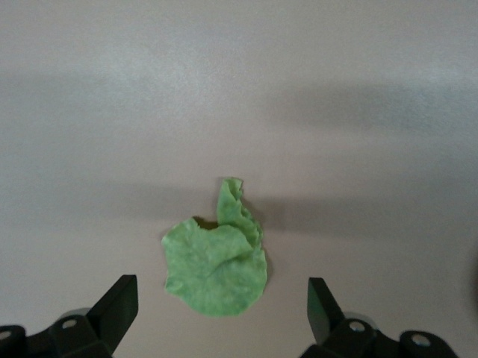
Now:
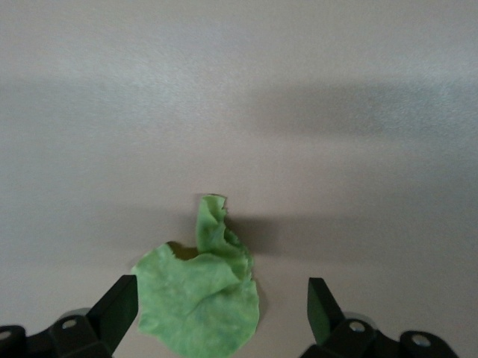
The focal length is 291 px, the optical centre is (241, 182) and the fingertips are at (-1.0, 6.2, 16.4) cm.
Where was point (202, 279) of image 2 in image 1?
[222, 246]
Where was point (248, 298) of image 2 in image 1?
[258, 264]
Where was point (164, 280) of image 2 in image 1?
[189, 247]
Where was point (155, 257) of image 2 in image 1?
[182, 229]
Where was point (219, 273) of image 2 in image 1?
[236, 241]
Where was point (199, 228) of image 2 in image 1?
[220, 205]
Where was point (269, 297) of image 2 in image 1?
[275, 264]
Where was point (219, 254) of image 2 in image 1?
[236, 226]
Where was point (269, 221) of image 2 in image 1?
[277, 201]
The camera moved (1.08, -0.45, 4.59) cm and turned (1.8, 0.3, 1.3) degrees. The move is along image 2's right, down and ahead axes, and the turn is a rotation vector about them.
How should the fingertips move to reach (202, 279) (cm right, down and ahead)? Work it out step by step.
In image 1: (222, 246)
Lens distortion: small
Corrected for the turn = (222, 246) rotated by (-1.8, -0.3, -1.3) degrees = (222, 256)
Disparity in y = 256 - 279 = -23 px
Pixels from centre = 256 - 182 = 74 px
Depth = (focal length * move down - pixels from centre * move ahead) / disparity = (291 * (-0.45) - 74 * 4.59) / (-23) = (-130.95 - 339.66) / (-23) = -470.61 / (-23) = 20.5 cm
Right of the camera = (x - centre x) * depth / focal length = (202 - 241) * 20.5 / 291 = -2.7 cm
Down from the camera = (y - centre y) * depth / focal length = (279 - 182) * 20.5 / 291 = 6.8 cm
Offset = (right, down, depth) - fingertips = (-2.7, 6.8, 20.5) - (-1.0, 6.2, 16.4) = (-1.7, 0.6, 4.1) cm
Between the fingers? no
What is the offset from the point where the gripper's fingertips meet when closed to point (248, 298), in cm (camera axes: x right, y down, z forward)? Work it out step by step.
In image 1: (258, 264)
Lens distortion: small
Corrected for the turn = (258, 264) rotated by (-1.8, -0.3, -1.3) degrees = (259, 274)
Disparity in y = 274 - 298 = -24 px
Pixels from centre = 274 - 182 = 92 px
Depth = (focal length * move down - pixels from centre * move ahead) / disparity = (291 * (-0.45) - 92 * 4.59) / (-24) = (-130.95 - 422.28) / (-24) = -553.23 / (-24) = 23.1 cm
Right of the camera = (x - centre x) * depth / focal length = (248 - 241) * 23.1 / 291 = 0.6 cm
Down from the camera = (y - centre y) * depth / focal length = (298 - 182) * 23.1 / 291 = 9.2 cm
Offset = (right, down, depth) - fingertips = (0.6, 9.2, 23.1) - (-1.0, 6.2, 16.4) = (1.6, 3.0, 6.7) cm
Between the fingers? no
